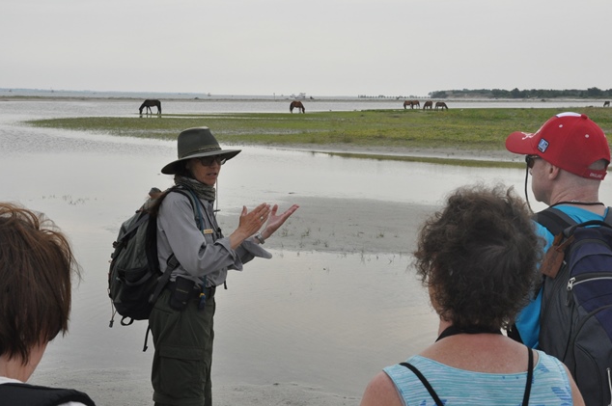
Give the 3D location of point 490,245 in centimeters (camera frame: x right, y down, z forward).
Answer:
(53, 12, 214)

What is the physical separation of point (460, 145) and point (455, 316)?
92.1 ft

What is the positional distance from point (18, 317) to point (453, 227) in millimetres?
1192

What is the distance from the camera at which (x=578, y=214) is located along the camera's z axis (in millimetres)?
3044

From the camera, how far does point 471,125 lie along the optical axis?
135 ft

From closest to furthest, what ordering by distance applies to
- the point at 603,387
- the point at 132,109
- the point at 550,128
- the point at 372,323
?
the point at 603,387 → the point at 550,128 → the point at 372,323 → the point at 132,109

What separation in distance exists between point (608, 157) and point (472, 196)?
4.05ft

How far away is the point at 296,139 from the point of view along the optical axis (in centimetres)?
3373

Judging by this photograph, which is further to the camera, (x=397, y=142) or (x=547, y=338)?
(x=397, y=142)

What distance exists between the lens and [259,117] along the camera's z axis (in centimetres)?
5773

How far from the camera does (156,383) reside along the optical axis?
13.7 feet

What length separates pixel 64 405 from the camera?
5.16ft

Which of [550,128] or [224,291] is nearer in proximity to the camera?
[550,128]

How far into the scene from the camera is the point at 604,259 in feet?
8.94

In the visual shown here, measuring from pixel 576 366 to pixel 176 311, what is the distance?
2.24m

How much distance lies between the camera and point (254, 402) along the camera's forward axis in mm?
5762

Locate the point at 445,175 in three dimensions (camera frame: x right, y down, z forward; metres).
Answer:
(3.95, -0.79, 21.03)

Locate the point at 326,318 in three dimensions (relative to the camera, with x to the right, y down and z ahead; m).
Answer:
(0.22, 1.23, 7.95)

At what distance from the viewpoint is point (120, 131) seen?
39.1 metres

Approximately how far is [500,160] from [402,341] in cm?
1875

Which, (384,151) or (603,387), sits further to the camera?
(384,151)

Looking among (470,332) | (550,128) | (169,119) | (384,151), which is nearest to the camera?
(470,332)

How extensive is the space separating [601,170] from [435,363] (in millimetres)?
1585
